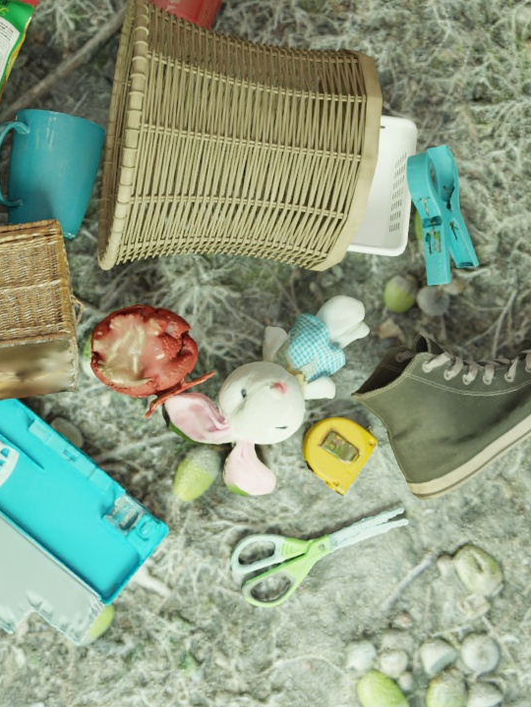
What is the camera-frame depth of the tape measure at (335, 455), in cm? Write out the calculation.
Edge pixels: (353, 420), (317, 476)
True span across the line of sight: about 6.2 cm
Span in pixels = sqrt((353 - 317)^2 + (476 - 420)^2) = 67 px
Focal length: about 900 px
Distance from the camera = focal length * true span / span in pixels = 900 * 6.2 / 67 = 83.3 cm
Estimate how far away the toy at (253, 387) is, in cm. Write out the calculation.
Edge pixels: (181, 433), (361, 302)
True span across the line of sight: about 19.9 cm
Span in pixels = sqrt((361 - 181)^2 + (433 - 302)^2) = 223 px
Distance from the camera = focal length * true span / span in pixels = 900 * 19.9 / 223 = 80.3 cm
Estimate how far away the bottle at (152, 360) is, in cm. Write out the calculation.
Edge pixels: (111, 312), (166, 401)
True span across the line of sight: about 9.2 cm
Span in pixels = sqrt((166 - 111)^2 + (401 - 312)^2) = 105 px
Distance from the camera = focal length * true span / span in pixels = 900 * 9.2 / 105 = 78.9 cm
